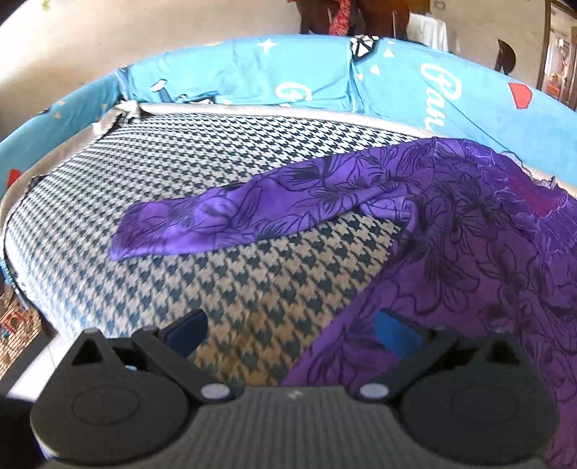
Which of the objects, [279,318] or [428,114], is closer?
[279,318]

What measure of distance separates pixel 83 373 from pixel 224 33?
5.662ft

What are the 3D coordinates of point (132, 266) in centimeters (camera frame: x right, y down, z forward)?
(-18.1, 1.9, 26.2)

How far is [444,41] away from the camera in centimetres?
119.7

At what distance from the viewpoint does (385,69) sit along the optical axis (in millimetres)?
405

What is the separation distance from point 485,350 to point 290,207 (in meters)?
0.26

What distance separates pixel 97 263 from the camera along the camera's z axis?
26.7 cm

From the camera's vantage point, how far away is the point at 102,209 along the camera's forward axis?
34.0 cm

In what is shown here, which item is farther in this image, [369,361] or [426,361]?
[369,361]

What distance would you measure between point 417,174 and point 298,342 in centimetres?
26.9

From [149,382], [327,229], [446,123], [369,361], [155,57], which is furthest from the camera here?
[155,57]

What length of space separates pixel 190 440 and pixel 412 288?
201 millimetres

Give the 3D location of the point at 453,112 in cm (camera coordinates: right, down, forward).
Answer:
(29.8, -25.7, 39.6)

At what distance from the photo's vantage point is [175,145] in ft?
1.50

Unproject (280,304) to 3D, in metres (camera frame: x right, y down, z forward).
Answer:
(-0.012, 0.047, 0.227)

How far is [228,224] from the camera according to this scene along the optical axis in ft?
0.93

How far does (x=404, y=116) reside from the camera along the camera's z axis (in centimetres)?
43.8

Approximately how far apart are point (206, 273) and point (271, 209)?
0.10 metres

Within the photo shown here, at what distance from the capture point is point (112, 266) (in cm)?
26.3

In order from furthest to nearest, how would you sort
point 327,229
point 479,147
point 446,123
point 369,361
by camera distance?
point 446,123 → point 479,147 → point 327,229 → point 369,361

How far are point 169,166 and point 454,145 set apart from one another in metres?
0.47

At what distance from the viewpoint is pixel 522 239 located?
250mm

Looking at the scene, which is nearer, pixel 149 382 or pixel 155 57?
pixel 149 382
